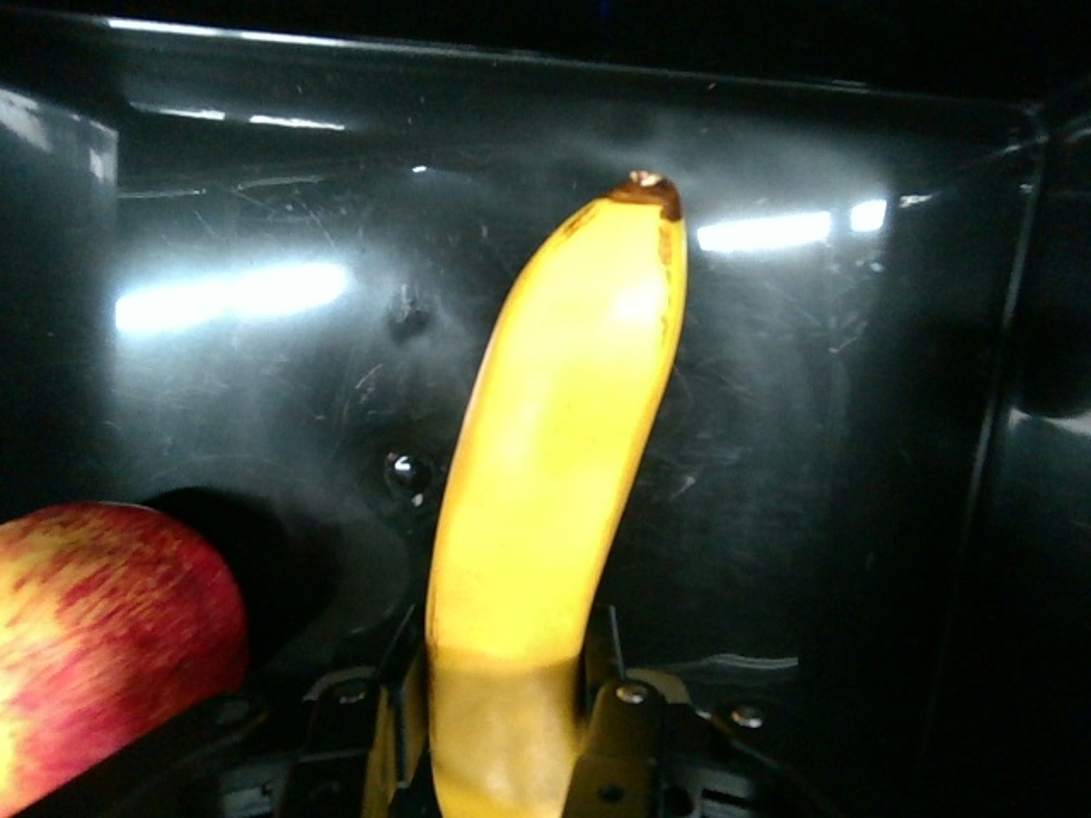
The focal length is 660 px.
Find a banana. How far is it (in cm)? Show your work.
Location: (556, 513)
Opposite edges: (450, 473), (621, 514)
Apparent size = sqrt((621 - 450)**2 + (514 - 473)**2) = 176 px
Actual size ~ 3.4 cm
Depth = focal length * actual size / apparent size = 660 * 3.4 / 176 = 12.8 cm
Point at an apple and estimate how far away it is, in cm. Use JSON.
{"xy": [103, 648], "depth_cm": 12.6}
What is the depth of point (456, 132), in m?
0.165
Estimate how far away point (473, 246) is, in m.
0.169
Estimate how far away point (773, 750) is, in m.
0.101
